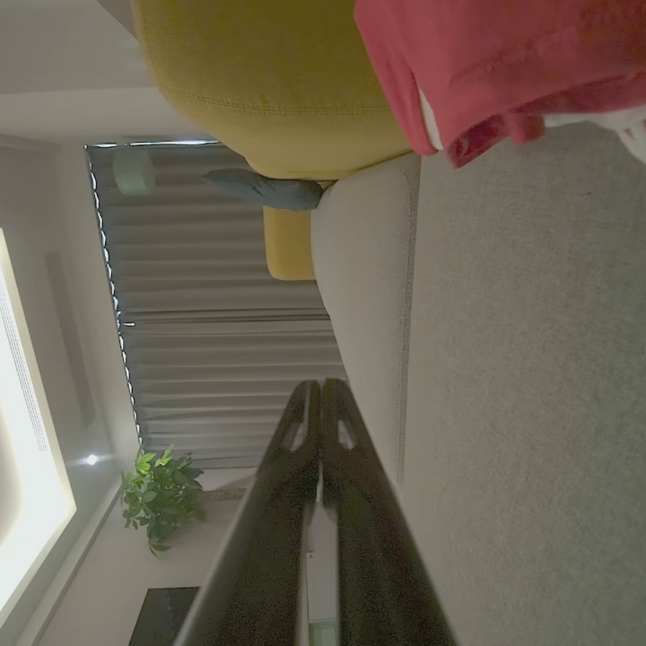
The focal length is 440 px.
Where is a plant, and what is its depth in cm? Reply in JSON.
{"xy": [159, 487], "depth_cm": 360.4}
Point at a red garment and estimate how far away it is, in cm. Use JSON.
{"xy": [506, 61], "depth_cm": 10.8}
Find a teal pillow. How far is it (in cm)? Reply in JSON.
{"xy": [258, 191], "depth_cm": 182.4}
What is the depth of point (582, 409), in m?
0.175
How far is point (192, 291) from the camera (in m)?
3.890
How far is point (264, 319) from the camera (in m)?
3.976
